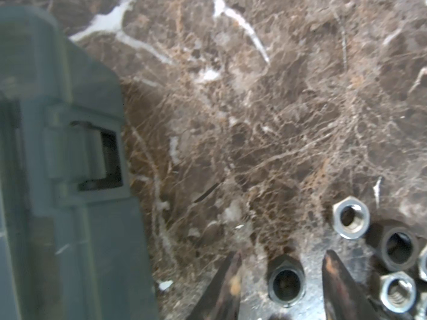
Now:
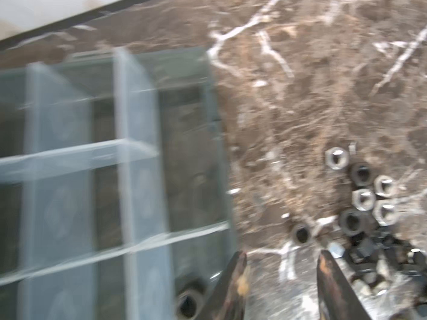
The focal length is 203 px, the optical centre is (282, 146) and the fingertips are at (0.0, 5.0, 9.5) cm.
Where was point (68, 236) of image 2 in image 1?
out of view
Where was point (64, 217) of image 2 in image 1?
out of view
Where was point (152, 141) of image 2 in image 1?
out of view
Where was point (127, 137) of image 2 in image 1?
out of view
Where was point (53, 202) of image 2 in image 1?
out of view
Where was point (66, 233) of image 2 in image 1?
out of view
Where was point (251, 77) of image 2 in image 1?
[191, 63]
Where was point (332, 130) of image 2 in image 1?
[342, 160]
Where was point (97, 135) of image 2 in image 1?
out of view
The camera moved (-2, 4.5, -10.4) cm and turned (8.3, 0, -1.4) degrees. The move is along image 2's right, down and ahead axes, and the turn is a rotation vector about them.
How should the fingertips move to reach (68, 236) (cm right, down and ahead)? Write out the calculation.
Same point in image 1: out of view, so can't triangulate
Depth by eye ≈ 15.7 cm
Right of the camera ≈ -16.6 cm
Down from the camera ≈ 6.6 cm
From the fingertips = (right, down, depth) - fingertips = (-16.6, 6.6, 15.7) - (0.0, 5.0, 9.5) = (-16.6, 1.6, 6.2) cm
Is that point where the fingertips would close? no
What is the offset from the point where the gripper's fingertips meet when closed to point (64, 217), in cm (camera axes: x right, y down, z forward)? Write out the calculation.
Same point in image 1: out of view, so can't triangulate
Depth by eye ≈ 15.7 cm
Right of the camera ≈ -16.9 cm
Down from the camera ≈ 5.1 cm
From the fingertips = (right, down, depth) - fingertips = (-16.9, 5.1, 15.7) - (0.0, 5.0, 9.5) = (-16.9, 0.1, 6.2) cm
Is that point where the fingertips would close? no
